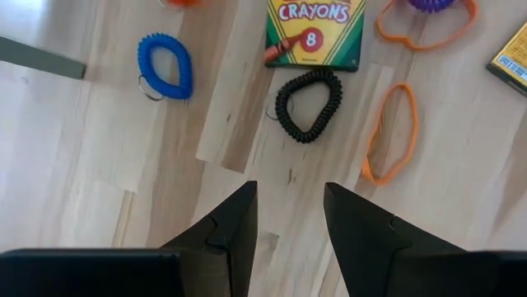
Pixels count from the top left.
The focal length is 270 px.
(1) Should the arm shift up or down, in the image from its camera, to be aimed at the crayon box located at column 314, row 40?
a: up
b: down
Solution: a
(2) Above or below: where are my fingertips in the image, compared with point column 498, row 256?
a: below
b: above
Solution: b
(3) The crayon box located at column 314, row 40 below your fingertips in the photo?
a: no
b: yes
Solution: a
